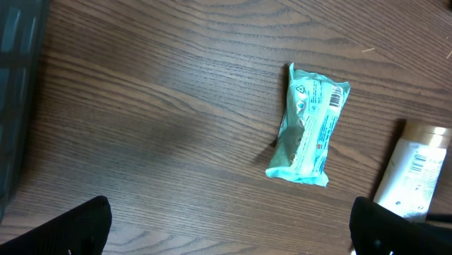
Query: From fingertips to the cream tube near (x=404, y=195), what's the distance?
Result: roughly 32.4 cm
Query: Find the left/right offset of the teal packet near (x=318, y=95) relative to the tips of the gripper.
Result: right: 9.6 cm
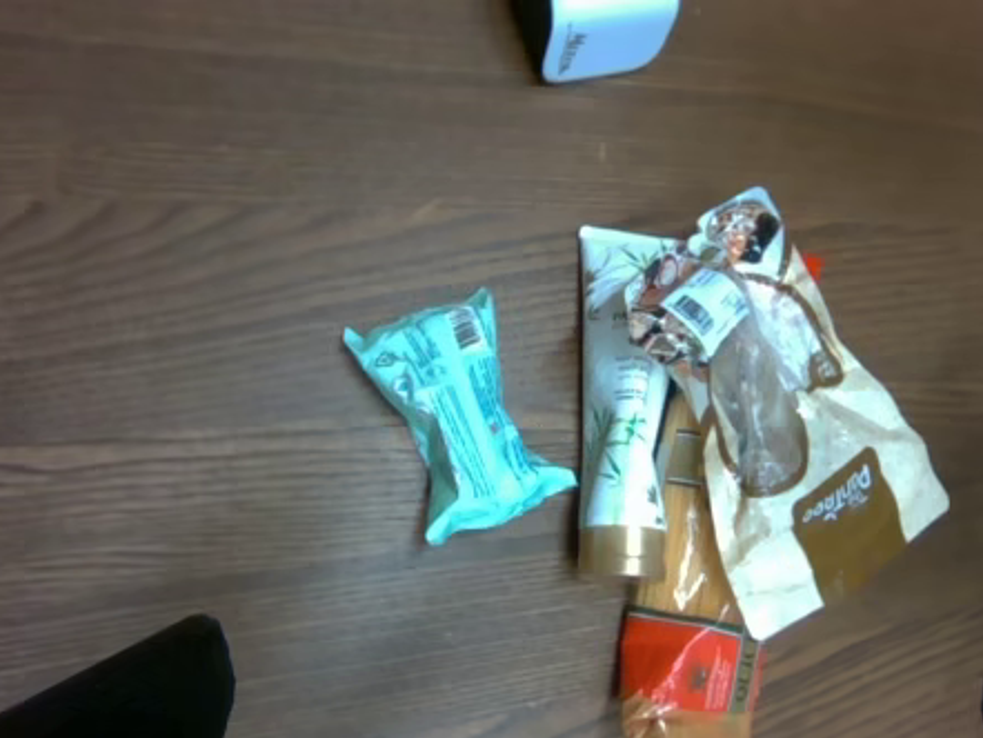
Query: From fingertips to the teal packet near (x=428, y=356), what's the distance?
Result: roughly 29.9 cm
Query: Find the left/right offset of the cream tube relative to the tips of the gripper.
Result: right: 1.6 cm
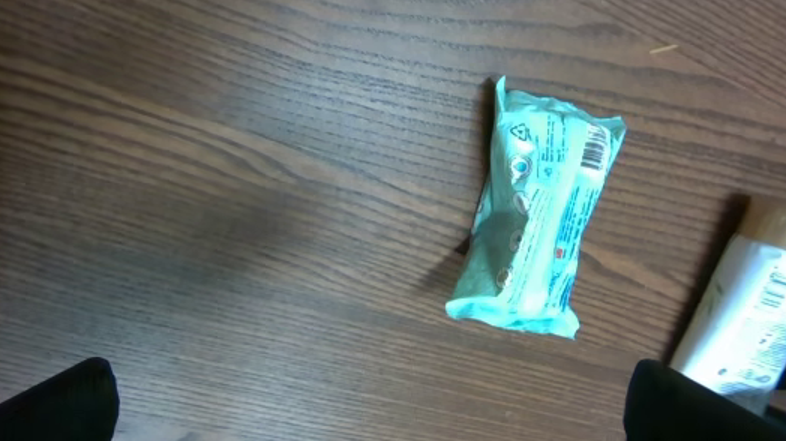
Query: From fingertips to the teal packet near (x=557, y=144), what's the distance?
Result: roughly 18.7 cm
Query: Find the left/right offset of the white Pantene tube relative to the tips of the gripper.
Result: right: 23.6 cm
